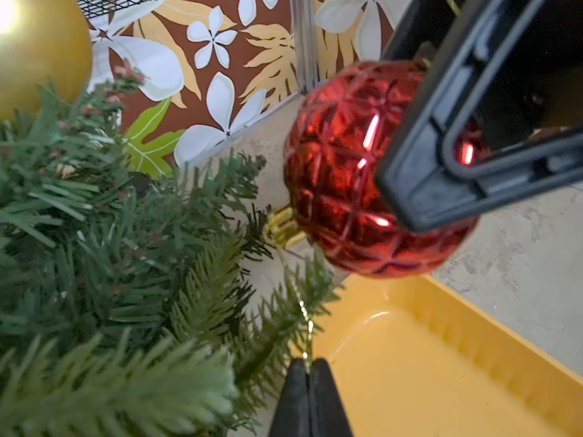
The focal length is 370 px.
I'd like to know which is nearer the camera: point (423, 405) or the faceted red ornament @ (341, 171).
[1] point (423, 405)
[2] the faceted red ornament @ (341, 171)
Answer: 2
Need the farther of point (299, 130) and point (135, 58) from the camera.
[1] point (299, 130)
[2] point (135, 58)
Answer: 2
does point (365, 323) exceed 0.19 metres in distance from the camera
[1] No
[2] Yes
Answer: 2
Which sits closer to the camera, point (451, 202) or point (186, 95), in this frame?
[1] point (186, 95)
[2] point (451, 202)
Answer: 2
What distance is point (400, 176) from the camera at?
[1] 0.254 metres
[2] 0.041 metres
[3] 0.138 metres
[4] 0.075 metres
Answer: 4
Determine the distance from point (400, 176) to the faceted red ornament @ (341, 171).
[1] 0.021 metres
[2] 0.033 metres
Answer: 1
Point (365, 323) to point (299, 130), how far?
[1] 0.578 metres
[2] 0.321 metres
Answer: 2
